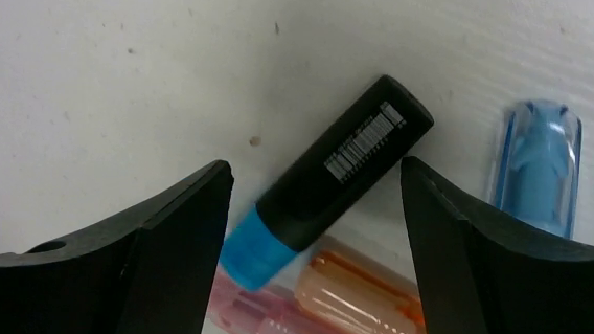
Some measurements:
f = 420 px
### Listing the blue cap near (256, 251) and the orange highlighter near (365, 305) by position from left to right, someone accidentally reversed the order. Which ended up first, the orange highlighter near (365, 305) or the blue cap near (256, 251)?
The orange highlighter

### An arrow in the image starts at the orange highlighter near (365, 305) and ends at the blue cap near (256, 251). Ignoring vertical movement, which way does it point, right or left?
Left

